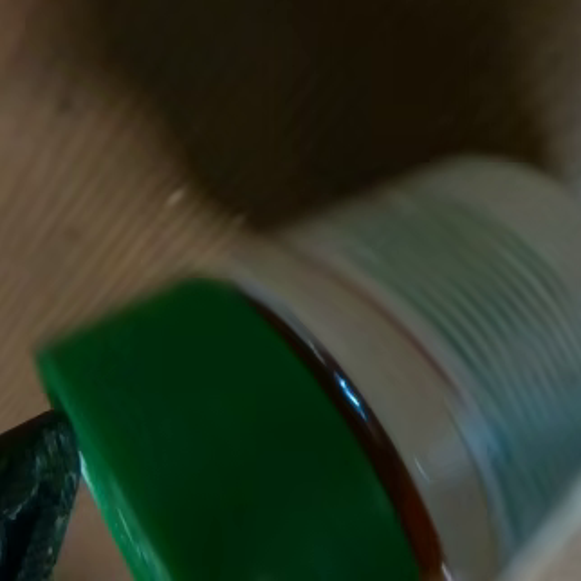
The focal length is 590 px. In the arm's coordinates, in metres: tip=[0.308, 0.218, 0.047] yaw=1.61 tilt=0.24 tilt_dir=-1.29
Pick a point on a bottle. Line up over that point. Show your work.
Bottle: pixel (260, 415)
Spot straight below the gripper: (365, 468)
Error right in the image ≈ -0.014 m
Error up in the image ≈ 0.016 m
Image right, in the arm's axes = (cos(yaw), sin(yaw)) = (cos(1.61), sin(1.61)) = (-0.039, 0.999)
Image up, in the arm's axes = (-sin(yaw), cos(yaw)) = (-0.999, -0.039)
Move = error right · image right + error up · image up = -0.014 · (-0.039, 0.999) + 0.016 · (-0.999, -0.039) = (-0.015, -0.015) m
Goal = tip + move = (0.308, 0.218) + (-0.015, -0.015) = (0.293, 0.203) m
Length of the move = √((-0.015)² + (-0.015)²) = 0.021 m
Lined up already (within 0.02 m)? 0.021 ≥ 0.02, so no
